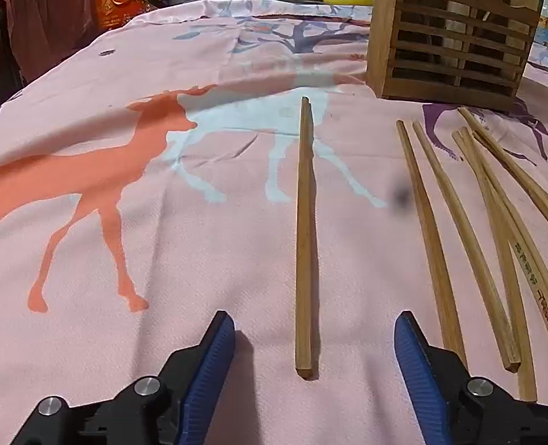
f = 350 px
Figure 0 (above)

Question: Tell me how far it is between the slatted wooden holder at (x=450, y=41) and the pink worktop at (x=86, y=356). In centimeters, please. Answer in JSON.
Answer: {"estimate_cm": 32.7}

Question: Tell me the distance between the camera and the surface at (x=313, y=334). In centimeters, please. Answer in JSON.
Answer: {"estimate_cm": 12.5}

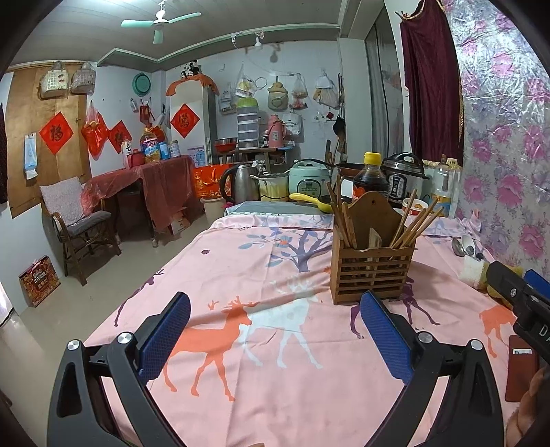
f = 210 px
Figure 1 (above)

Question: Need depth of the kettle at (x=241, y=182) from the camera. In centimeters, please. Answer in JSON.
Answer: {"estimate_cm": 109.6}

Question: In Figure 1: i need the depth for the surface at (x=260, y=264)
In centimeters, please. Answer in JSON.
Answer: {"estimate_cm": 50.6}

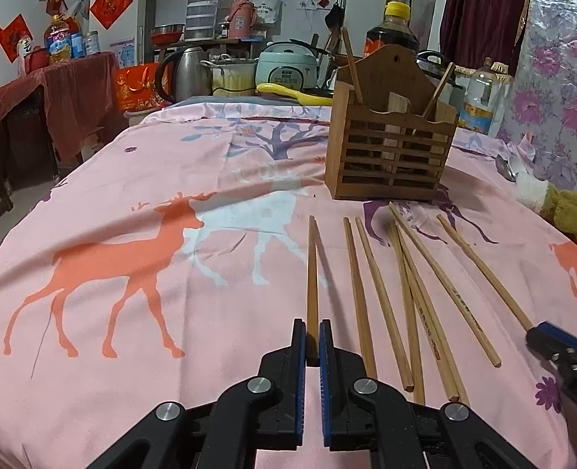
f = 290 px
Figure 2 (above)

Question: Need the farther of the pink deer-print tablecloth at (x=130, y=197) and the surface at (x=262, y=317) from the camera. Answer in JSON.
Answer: {"estimate": "pink deer-print tablecloth at (x=130, y=197)"}

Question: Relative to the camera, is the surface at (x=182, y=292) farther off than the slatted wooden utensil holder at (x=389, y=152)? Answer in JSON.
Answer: {"estimate": false}

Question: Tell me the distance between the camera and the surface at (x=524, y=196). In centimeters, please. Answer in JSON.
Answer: {"estimate_cm": 37.7}

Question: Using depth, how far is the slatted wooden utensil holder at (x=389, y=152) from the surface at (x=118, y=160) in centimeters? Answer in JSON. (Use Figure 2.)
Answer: {"estimate_cm": 41.7}

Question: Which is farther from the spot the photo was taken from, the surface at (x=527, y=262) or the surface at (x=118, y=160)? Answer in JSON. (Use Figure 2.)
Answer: {"estimate": "surface at (x=118, y=160)"}

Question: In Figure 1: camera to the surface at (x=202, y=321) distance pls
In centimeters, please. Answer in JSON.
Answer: {"estimate_cm": 33.7}

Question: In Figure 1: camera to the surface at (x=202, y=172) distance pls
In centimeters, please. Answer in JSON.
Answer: {"estimate_cm": 208.4}

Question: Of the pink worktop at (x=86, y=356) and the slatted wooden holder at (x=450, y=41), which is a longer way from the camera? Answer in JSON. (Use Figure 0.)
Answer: {"estimate": "slatted wooden holder"}

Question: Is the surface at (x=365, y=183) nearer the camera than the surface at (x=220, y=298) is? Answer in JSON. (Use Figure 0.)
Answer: {"estimate": false}

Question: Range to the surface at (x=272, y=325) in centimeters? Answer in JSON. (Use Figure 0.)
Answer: {"estimate_cm": 12.7}

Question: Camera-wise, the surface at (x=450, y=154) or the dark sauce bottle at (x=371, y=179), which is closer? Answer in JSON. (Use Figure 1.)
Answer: {"estimate": "dark sauce bottle at (x=371, y=179)"}

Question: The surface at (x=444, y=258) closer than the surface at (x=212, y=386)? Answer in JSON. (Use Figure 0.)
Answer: {"estimate": false}

